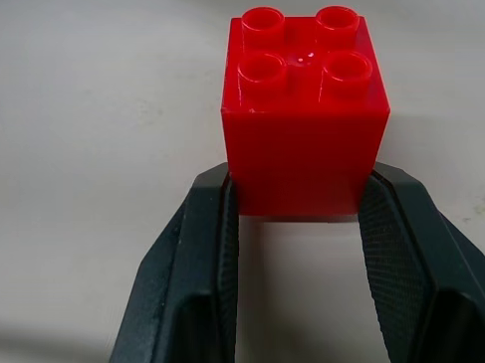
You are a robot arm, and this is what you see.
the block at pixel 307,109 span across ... 30 mm
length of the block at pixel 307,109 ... 46 mm
